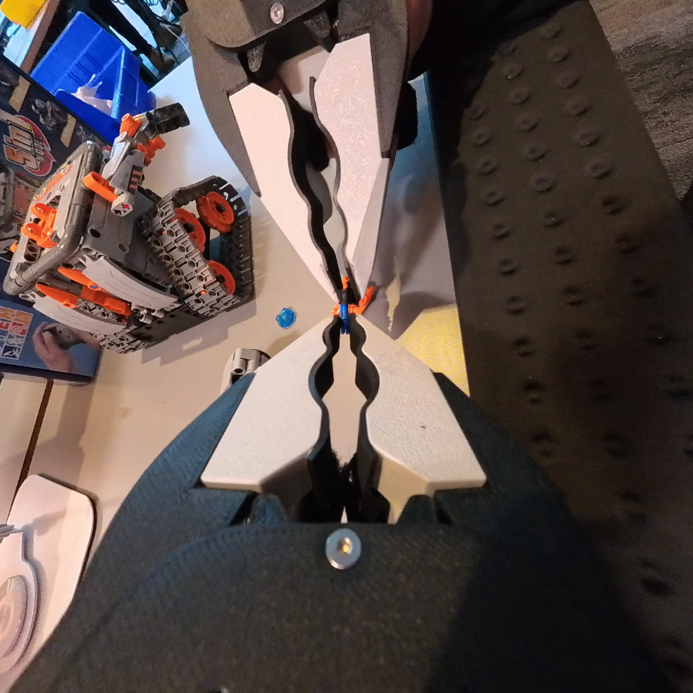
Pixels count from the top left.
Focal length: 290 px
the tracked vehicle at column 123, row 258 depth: 197 millimeters
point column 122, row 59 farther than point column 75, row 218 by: 277 millimeters
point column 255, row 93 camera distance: 124 millimeters
